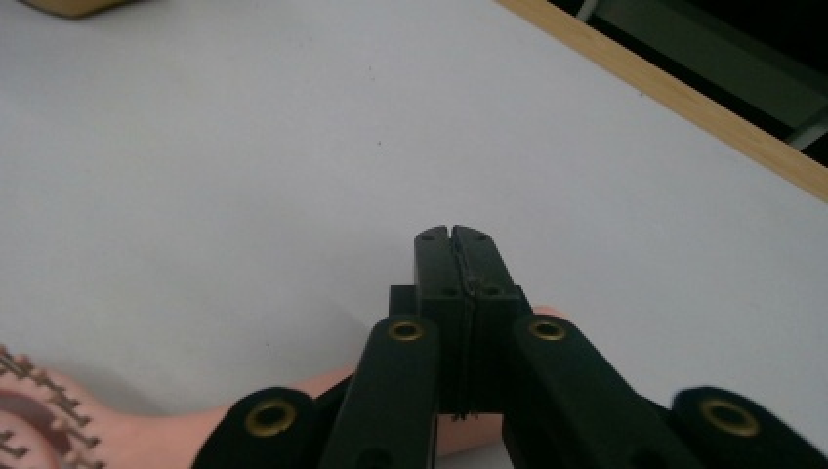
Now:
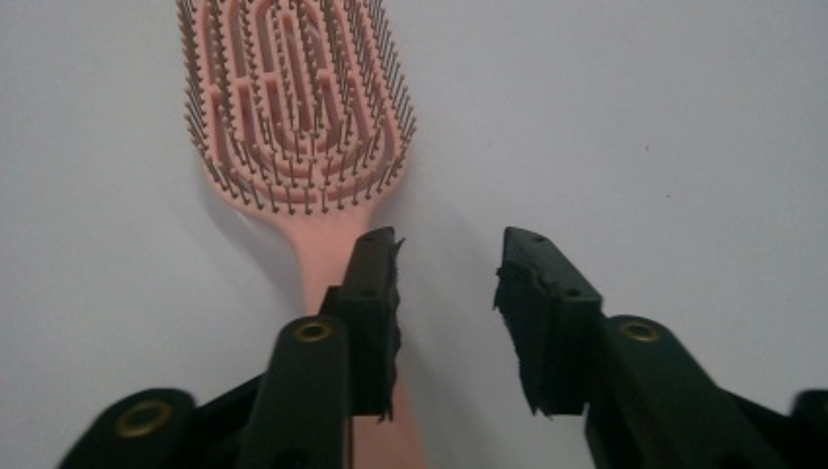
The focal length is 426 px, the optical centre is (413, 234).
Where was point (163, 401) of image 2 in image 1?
on the gripper
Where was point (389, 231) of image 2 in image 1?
moved
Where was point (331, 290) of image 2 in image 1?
on the gripper
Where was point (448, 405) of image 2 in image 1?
out of view
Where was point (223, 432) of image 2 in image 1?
on the gripper
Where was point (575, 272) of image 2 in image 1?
on the gripper
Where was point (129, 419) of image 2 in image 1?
on the gripper
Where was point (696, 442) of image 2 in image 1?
on the gripper
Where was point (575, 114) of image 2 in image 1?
out of view
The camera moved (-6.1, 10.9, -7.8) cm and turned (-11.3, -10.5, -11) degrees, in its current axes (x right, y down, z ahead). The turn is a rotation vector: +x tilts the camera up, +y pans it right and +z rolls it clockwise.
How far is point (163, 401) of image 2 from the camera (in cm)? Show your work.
Match in image 1: it moves with the camera, so can't triangulate
Estimated depth ≈ 5.7 cm
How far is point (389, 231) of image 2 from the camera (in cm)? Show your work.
Match in image 1: it moved, so can't triangulate
Estimated depth ≈ 10.9 cm
